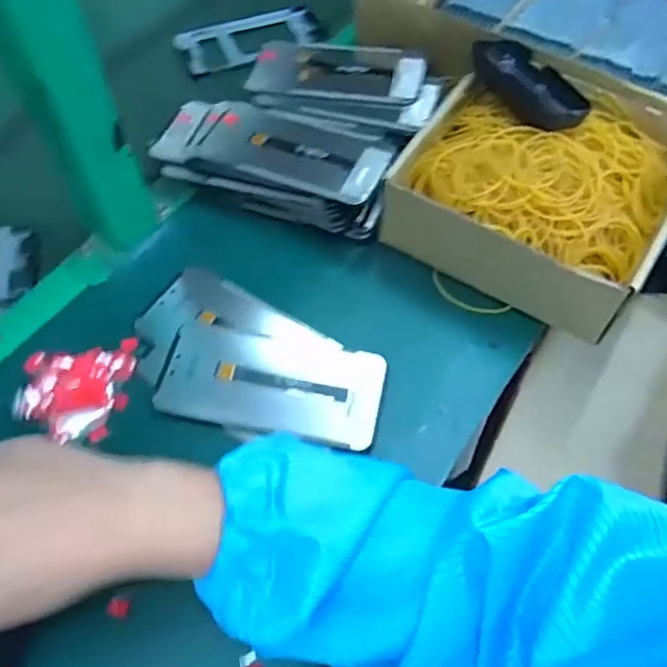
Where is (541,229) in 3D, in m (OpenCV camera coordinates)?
(0.150, -0.075, 0.445)

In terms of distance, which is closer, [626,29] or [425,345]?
[425,345]

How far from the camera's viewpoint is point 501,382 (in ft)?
1.48

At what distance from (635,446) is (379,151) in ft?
1.01

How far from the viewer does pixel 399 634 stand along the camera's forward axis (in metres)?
0.30

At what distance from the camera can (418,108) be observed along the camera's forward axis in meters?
0.54

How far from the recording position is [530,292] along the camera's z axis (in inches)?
17.76

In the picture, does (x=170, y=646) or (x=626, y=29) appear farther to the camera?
(x=626, y=29)

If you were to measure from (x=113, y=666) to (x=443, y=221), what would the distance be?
356mm

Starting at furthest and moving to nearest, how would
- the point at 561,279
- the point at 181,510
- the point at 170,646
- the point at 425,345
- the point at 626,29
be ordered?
the point at 626,29
the point at 425,345
the point at 561,279
the point at 170,646
the point at 181,510

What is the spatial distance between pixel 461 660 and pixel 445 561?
0.178 feet

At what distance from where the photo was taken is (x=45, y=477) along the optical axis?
11.44 inches

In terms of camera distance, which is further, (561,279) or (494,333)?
(494,333)

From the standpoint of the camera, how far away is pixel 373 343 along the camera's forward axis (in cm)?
46.7

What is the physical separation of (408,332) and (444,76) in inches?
9.75

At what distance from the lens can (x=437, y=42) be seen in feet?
1.81

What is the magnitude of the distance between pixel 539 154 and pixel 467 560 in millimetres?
304

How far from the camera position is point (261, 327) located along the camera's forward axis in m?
0.47

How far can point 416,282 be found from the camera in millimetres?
499

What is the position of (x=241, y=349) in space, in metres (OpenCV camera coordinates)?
(-0.068, 0.012, 0.457)

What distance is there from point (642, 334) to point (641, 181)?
138mm

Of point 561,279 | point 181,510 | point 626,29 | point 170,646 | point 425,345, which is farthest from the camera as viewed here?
point 626,29

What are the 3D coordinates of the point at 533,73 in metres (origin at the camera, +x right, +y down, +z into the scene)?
(0.165, -0.215, 0.512)
